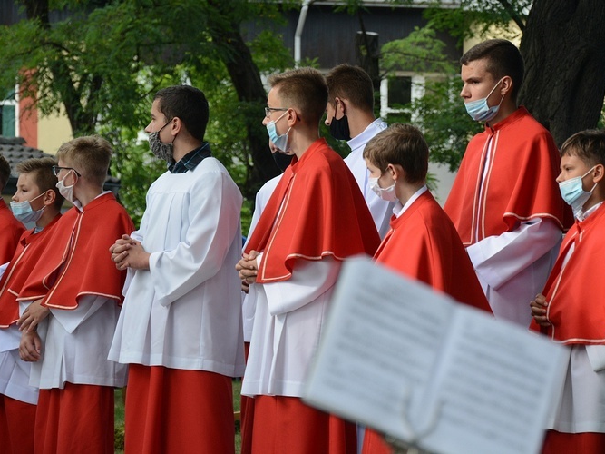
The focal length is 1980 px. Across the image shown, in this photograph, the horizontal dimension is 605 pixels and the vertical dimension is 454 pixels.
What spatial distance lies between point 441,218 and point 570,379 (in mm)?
1253

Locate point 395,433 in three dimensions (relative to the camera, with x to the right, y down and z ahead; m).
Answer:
(0.21, 0.47, 4.50)

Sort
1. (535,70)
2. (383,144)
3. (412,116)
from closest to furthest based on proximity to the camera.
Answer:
(383,144) < (535,70) < (412,116)

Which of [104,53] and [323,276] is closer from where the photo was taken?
[323,276]

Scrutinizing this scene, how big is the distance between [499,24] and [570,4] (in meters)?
8.44

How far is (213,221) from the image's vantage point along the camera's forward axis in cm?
1166

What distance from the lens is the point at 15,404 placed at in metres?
13.5

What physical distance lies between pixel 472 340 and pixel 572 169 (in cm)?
600

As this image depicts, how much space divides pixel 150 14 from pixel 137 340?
11181 mm

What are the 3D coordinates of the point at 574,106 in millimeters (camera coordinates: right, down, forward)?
(2162, -955, 15774)

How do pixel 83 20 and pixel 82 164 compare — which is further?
pixel 83 20

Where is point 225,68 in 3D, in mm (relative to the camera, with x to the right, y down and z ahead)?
(-1073, -2202, 27610)

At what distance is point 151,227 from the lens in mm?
12100

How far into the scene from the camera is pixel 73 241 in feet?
43.0

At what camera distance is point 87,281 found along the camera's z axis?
12.6m

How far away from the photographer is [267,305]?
427 inches

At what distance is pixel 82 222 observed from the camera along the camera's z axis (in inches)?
517

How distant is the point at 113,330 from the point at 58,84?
11.7 m

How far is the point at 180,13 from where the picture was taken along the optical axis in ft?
72.5

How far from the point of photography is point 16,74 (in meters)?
23.9

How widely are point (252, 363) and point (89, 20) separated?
13073 mm

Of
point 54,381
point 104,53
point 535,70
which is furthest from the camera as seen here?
point 104,53

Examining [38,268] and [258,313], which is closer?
[258,313]
